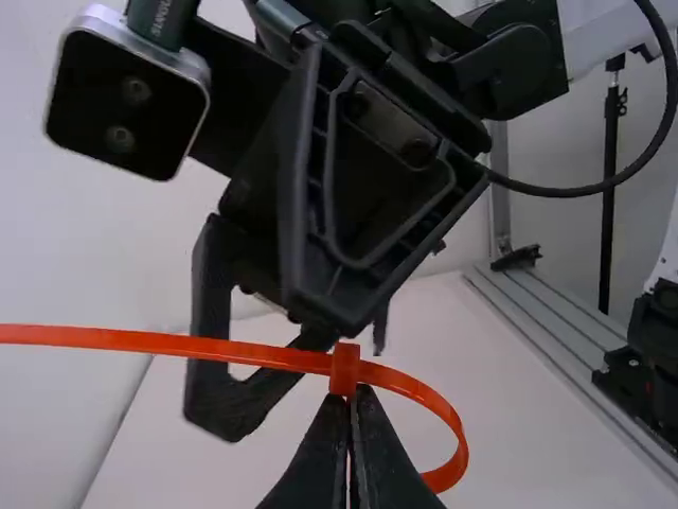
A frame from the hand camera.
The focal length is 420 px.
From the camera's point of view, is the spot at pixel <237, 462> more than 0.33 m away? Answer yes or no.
Yes
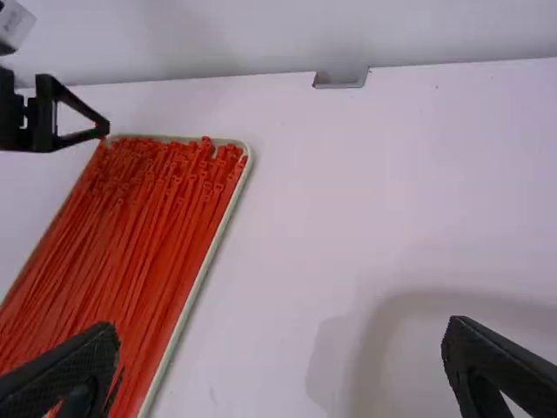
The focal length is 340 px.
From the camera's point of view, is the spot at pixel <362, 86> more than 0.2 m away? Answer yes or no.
Yes
